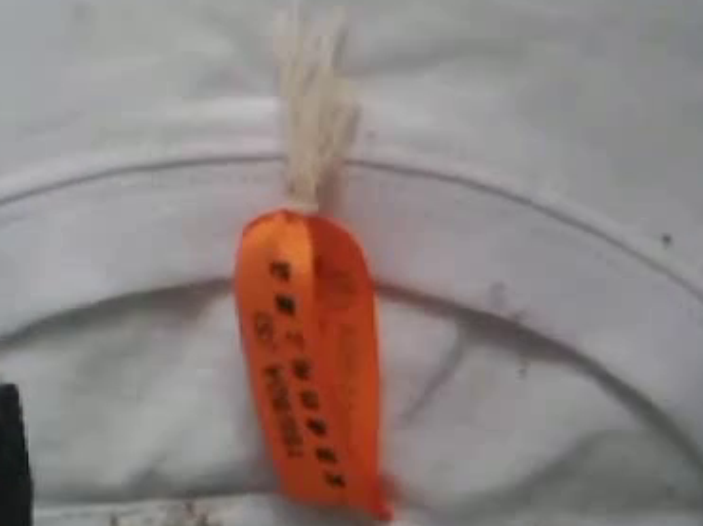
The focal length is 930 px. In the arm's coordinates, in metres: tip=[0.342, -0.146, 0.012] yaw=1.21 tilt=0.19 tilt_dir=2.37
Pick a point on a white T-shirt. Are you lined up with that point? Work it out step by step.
White T-shirt: pixel (673, 53)
Going straight down, the gripper lands at: (390, 389)
Gap right in the image ≈ 0.043 m
Gap up in the image ≈ 0.050 m
Image right, in the arm's axes = (cos(yaw), sin(yaw)) = (cos(1.21), sin(1.21)) = (0.353, 0.936)
Image up, in the arm's axes = (-sin(yaw), cos(yaw)) = (-0.936, 0.353)
Move = gap right * image right + gap up * image up = 0.043 * (0.353, 0.936) + 0.050 * (-0.936, 0.353) = (-0.032, 0.058) m
New position = tip + move = (0.342, -0.146) + (-0.032, 0.058) = (0.310, -0.088) m
Length of the move = sqrt((-0.032)^2 + 0.058^2) = 0.066 m
Lined up (within 0.02 m)? 0.066 >= 0.02, so no
